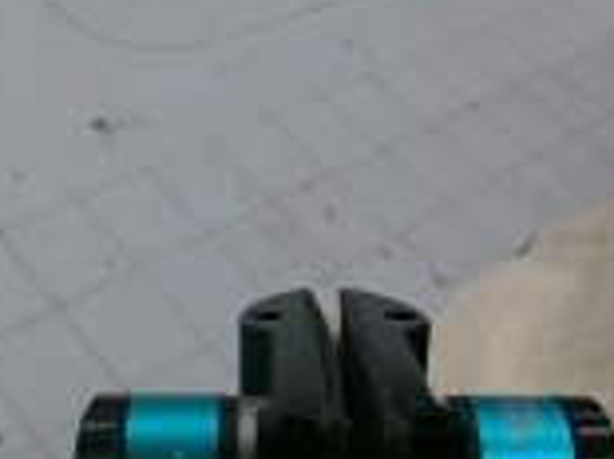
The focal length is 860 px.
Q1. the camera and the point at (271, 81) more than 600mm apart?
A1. No.

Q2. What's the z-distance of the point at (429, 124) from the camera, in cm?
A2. 24.8cm.

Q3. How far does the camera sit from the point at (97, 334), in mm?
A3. 167mm.

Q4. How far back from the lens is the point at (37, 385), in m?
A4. 0.155m.

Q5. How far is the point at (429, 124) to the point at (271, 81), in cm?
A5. 4.6cm.

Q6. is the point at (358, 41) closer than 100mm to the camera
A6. No.

